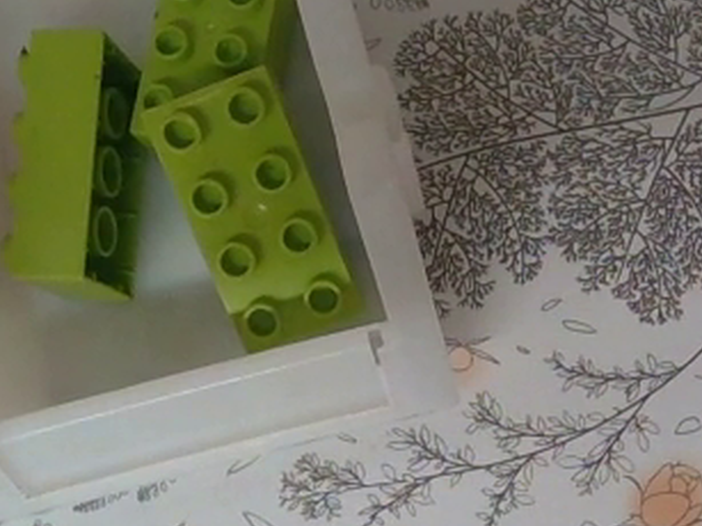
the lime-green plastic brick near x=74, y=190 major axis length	6.6 cm.
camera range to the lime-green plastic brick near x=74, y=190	21.6 cm.
